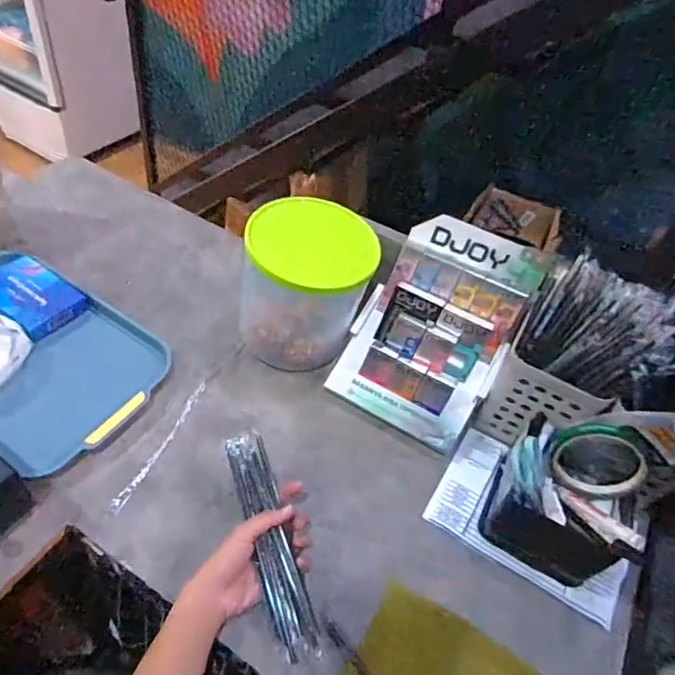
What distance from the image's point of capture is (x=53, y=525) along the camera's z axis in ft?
1.693

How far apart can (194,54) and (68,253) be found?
4.175 feet

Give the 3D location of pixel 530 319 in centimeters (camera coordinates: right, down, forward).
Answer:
(22.4, -1.7, 67.2)

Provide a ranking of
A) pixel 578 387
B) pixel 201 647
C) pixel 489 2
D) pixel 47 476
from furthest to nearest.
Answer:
pixel 489 2
pixel 578 387
pixel 47 476
pixel 201 647

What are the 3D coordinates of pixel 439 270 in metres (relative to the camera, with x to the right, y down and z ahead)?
(0.121, -0.079, 0.689)

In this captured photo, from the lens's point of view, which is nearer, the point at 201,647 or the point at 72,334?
the point at 201,647

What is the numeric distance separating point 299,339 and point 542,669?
0.437 metres

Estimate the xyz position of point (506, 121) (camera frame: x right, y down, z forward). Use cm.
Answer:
(41.3, -53.7, 144.5)

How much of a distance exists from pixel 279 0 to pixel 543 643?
5.148 feet

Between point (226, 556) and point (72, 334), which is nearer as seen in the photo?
point (226, 556)

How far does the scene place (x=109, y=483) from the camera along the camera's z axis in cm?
55.7

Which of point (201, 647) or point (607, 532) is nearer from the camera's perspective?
point (201, 647)

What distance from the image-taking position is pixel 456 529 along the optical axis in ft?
1.981

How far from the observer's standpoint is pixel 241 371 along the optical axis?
688mm

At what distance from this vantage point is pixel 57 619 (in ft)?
1.560

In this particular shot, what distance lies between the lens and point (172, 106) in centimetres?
190.7

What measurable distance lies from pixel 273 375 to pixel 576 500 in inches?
14.66

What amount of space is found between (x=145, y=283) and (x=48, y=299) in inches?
5.73

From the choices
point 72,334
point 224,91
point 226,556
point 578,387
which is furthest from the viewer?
point 224,91

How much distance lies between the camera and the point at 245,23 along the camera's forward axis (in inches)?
61.57

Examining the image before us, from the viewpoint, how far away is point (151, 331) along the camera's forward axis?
2.314 feet

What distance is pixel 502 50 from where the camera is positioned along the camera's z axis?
51.80 inches

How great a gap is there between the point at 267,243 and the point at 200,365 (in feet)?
0.623
